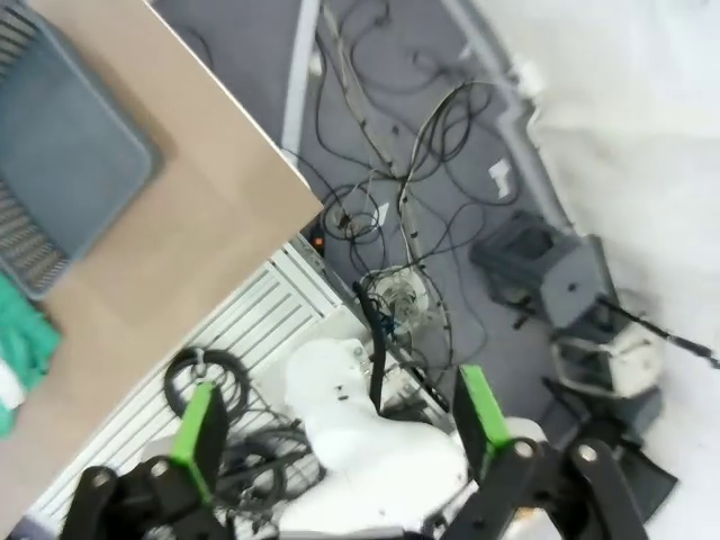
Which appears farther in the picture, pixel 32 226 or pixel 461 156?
pixel 461 156

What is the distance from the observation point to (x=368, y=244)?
152.5 centimetres

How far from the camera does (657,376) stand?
1.579 metres

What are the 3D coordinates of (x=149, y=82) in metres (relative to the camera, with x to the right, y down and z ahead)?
(-0.269, -0.256, 0.431)

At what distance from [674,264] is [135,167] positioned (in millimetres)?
1726

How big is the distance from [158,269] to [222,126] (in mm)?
209

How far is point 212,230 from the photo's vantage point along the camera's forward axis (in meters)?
0.516

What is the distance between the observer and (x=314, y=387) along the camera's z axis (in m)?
0.665

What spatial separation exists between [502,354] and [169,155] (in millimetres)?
1779

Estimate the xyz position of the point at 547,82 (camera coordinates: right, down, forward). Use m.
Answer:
(0.694, -0.740, 1.281)

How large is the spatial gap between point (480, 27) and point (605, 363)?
59.82 inches

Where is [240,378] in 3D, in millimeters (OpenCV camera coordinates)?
(-226, 181, 738)

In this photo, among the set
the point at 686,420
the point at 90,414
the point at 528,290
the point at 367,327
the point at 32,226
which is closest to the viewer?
the point at 32,226

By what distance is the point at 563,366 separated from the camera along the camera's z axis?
201.3cm

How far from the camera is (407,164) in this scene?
1.469 m

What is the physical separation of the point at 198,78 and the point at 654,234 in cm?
145.1

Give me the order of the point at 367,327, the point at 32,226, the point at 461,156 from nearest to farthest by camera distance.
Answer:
the point at 32,226
the point at 367,327
the point at 461,156

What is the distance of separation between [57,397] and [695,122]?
1562 millimetres

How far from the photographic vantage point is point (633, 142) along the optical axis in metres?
0.994

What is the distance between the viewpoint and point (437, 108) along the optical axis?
4.679 feet

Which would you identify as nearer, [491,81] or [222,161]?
[222,161]

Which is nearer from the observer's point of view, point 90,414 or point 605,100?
point 90,414

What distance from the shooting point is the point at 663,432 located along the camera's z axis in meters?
1.984
